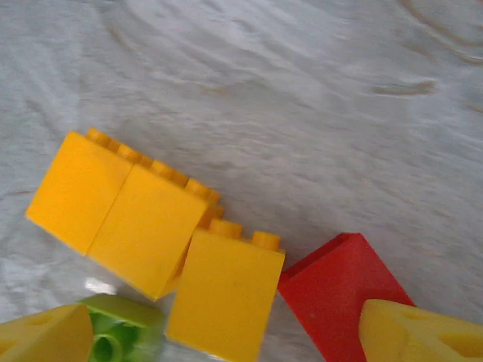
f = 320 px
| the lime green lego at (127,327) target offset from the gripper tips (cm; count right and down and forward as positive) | (-4, +3, +2) |
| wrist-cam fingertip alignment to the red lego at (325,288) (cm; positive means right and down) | (+3, +0) |
